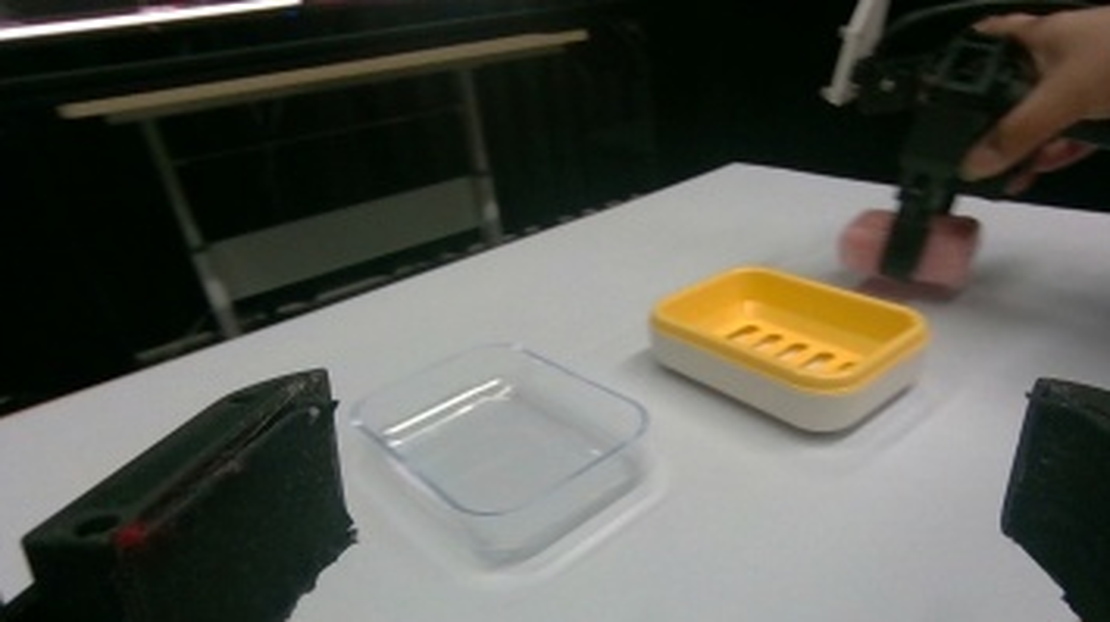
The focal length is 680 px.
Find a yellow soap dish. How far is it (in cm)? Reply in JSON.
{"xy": [789, 339], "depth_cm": 38.6}
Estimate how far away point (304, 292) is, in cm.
194.8
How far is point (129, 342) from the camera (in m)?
1.642
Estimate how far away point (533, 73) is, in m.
2.040
